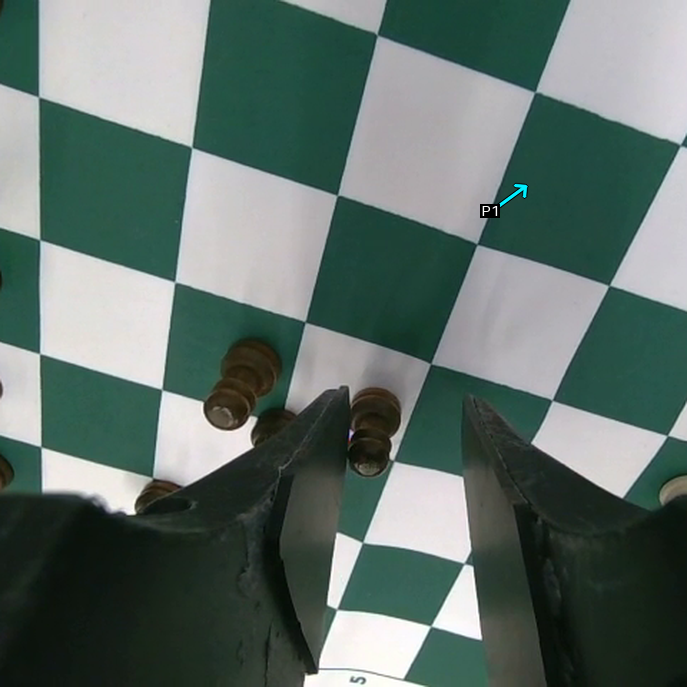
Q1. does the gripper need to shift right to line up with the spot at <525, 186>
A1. Yes

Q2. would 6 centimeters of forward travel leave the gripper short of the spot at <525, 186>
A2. No

